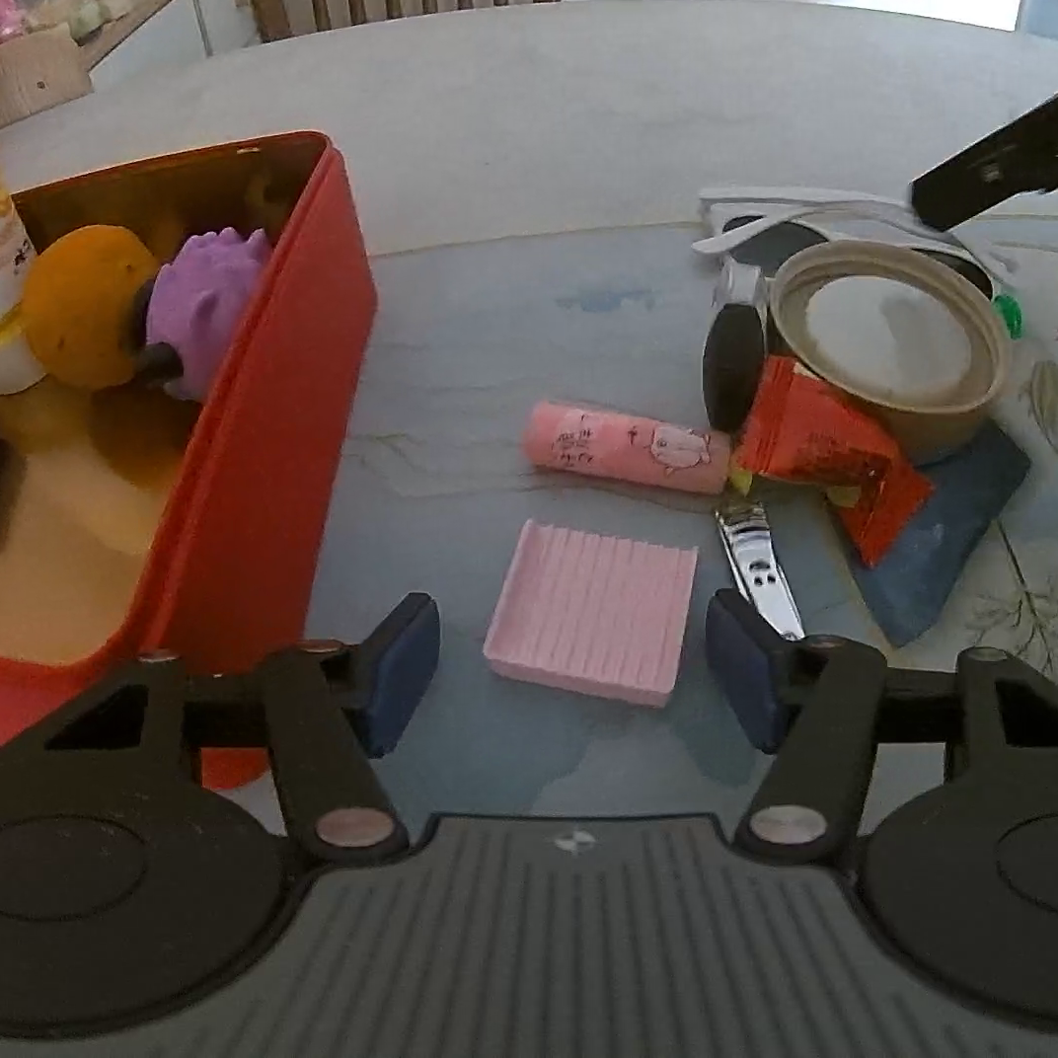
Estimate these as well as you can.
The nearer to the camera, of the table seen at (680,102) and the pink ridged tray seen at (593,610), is the pink ridged tray.
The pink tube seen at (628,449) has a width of 0.017 m.
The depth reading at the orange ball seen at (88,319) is 0.187 m.
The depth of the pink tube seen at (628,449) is 0.185 m.
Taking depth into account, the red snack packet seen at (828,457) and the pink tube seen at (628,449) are 0.050 m apart.
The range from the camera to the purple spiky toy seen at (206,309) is 0.177 m.
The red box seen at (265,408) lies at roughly 0.154 m from the camera.
